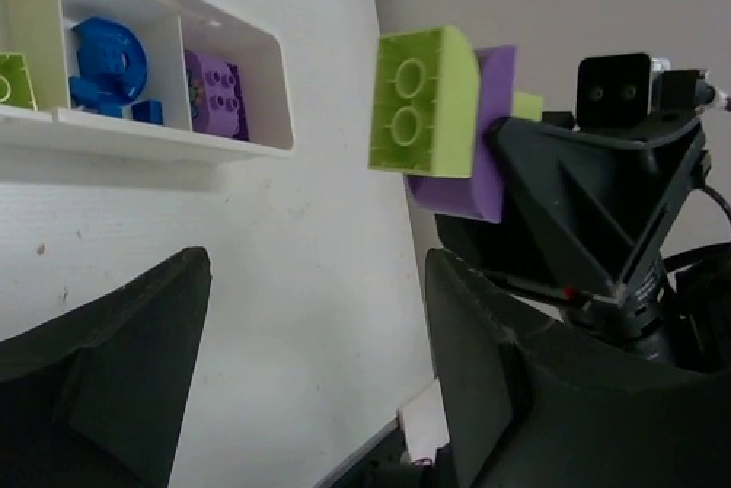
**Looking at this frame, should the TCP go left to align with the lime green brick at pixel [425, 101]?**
No

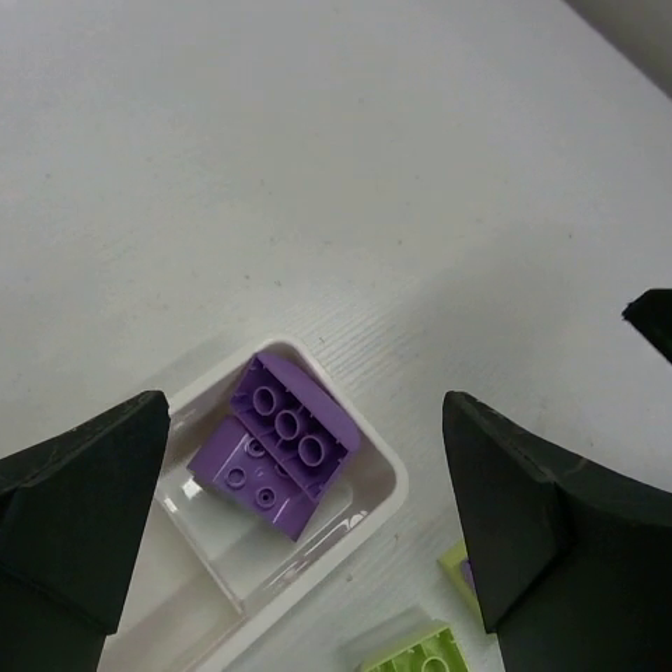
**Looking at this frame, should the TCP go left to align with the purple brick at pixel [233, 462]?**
Yes

